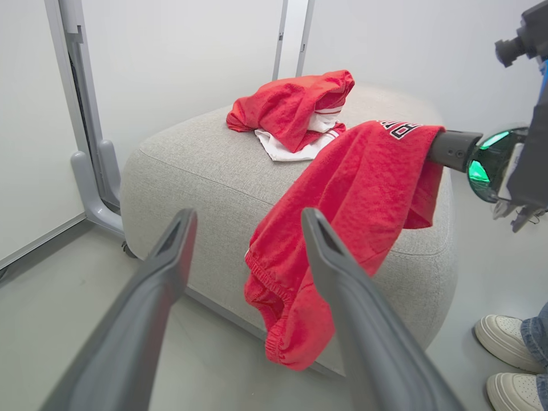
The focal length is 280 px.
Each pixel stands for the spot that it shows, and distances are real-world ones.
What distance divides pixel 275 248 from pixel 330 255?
0.713 feet

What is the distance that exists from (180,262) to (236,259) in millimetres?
338

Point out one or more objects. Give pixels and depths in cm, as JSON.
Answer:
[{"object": "seat", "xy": [189, 165], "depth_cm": 43.1}]

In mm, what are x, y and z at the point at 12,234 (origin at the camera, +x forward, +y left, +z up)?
(544, 551, -63)

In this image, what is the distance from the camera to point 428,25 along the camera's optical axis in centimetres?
109.3

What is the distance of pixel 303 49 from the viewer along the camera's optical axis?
1.391 metres

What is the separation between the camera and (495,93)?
1.105 meters

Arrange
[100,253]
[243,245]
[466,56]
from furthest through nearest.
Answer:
[466,56] > [100,253] > [243,245]

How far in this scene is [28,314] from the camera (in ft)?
1.761

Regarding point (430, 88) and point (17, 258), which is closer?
point (17, 258)

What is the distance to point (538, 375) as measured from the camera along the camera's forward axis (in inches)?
19.24

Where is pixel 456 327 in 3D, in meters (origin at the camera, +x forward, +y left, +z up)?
(0.651, -0.411, -0.277)

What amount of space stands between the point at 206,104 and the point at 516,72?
3.847 feet

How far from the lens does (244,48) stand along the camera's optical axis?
3.715 feet

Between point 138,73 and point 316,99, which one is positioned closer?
point 316,99

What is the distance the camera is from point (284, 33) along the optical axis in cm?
138.9

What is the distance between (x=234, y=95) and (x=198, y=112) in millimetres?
255

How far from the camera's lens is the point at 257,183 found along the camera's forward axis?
397mm
